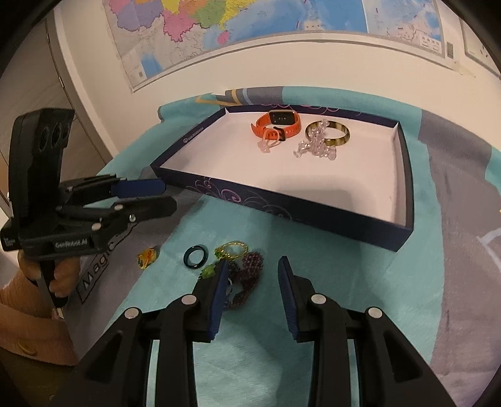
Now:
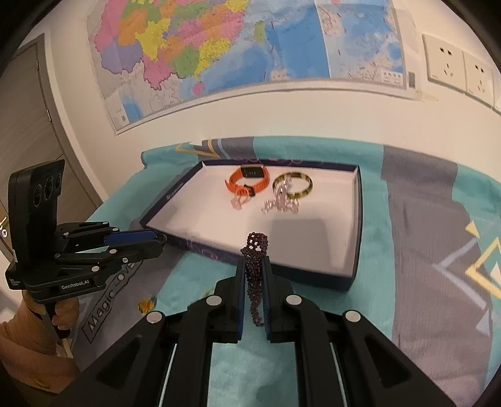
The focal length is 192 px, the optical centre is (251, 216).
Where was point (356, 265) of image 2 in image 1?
[411, 216]
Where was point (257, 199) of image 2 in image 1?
[287, 144]
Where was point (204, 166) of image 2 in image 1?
[227, 113]
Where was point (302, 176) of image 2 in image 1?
[338, 125]
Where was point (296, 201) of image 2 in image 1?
[333, 148]
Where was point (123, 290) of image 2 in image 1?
[124, 240]
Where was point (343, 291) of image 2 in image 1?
[393, 251]
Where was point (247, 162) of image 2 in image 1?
[276, 108]
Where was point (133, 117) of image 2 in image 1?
[151, 72]
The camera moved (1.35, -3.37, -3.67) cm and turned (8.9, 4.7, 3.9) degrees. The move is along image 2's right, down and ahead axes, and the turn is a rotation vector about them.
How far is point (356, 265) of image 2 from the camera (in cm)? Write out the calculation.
Match in image 1: (411, 216)
Lens distortion: too large to triangulate
Depth ~ 14.6 cm
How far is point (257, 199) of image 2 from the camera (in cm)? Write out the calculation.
Match in image 1: (287, 144)
Lens distortion: too large to triangulate
Depth ~ 28.6 cm
